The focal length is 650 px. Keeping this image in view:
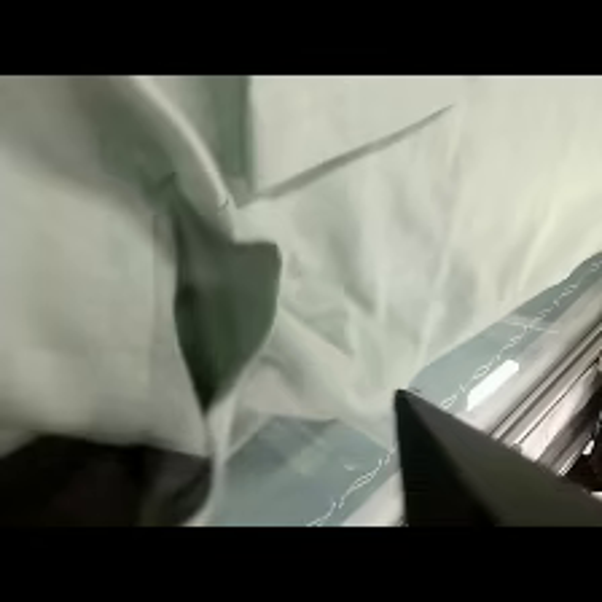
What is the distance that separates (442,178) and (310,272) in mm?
78

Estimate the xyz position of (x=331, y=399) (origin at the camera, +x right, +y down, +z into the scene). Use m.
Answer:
(0.021, 0.036, 0.269)

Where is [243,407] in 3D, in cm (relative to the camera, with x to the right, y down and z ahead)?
(-1.3, 3.4, 22.9)

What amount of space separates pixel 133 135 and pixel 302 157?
2.43 inches

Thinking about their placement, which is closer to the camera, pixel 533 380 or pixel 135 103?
pixel 135 103

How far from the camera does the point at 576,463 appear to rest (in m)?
0.61

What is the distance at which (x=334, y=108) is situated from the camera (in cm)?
20.4

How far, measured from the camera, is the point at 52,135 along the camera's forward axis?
5.70 inches

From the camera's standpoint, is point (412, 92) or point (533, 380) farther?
point (533, 380)

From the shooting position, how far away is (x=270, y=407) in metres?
0.24

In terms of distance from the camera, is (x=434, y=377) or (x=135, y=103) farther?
(x=434, y=377)

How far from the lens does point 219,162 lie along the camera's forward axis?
18.1 cm

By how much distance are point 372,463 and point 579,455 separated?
1.237 ft

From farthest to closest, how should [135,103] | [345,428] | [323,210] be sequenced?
[345,428] → [323,210] → [135,103]

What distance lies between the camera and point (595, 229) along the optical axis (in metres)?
0.41

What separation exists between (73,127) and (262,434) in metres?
0.14

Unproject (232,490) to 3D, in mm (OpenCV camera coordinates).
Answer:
(-18, 68, 244)

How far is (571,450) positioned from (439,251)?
14.93 inches

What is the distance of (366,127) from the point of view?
0.22 m

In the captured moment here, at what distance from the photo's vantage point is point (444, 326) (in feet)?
1.04

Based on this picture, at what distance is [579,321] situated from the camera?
45.4 centimetres

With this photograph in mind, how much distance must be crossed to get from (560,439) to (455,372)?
9.80 inches

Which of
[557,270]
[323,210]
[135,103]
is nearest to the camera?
[135,103]
